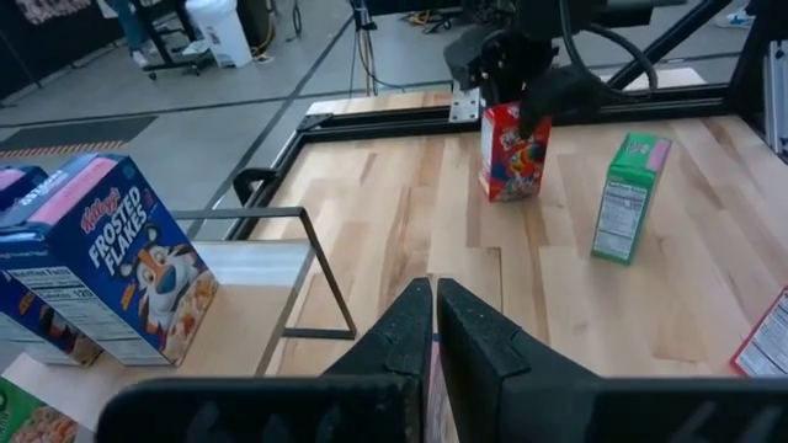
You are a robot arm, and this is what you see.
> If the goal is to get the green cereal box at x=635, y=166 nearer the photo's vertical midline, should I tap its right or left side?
right
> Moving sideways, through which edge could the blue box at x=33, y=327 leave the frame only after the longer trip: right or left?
right
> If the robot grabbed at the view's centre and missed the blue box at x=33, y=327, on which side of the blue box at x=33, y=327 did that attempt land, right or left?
right
